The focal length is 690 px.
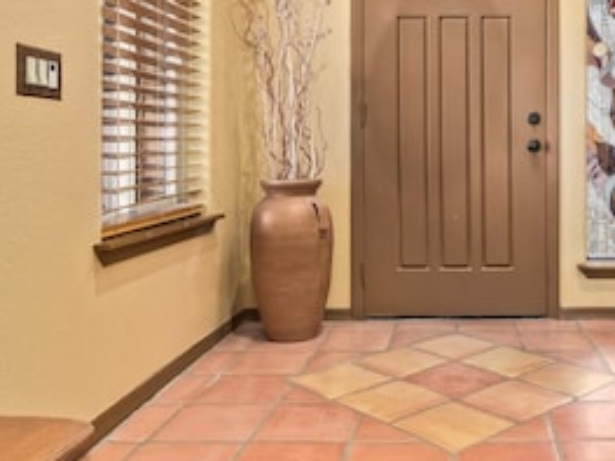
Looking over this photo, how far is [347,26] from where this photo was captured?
3368 mm

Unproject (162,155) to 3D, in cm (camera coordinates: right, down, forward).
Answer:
(-53, -30, 286)

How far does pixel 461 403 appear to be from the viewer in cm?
235

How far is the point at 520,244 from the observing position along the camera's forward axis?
10.9ft

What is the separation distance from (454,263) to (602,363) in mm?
970

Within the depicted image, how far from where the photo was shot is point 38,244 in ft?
6.54

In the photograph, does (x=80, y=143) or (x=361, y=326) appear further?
(x=361, y=326)

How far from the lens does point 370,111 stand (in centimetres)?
340

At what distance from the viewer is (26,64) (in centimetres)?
189

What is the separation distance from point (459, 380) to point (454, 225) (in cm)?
100

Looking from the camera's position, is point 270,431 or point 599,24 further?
point 599,24

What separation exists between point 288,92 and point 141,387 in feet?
4.74

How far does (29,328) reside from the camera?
198 centimetres

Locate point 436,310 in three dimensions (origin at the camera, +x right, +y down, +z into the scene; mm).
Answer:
(656, 392, 3463)

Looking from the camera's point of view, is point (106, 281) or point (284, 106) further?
point (284, 106)

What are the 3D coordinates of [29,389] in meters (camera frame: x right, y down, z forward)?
(-0.66, 0.38, 1.99)

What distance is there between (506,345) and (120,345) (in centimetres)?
153

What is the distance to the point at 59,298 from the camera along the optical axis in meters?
2.09

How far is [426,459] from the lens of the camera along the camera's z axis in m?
1.96

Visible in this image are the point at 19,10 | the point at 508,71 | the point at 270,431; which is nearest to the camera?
the point at 19,10

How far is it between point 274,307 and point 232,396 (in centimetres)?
65

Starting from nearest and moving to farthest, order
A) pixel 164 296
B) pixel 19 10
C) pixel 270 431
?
pixel 19 10 < pixel 270 431 < pixel 164 296

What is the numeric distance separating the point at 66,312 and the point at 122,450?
43cm
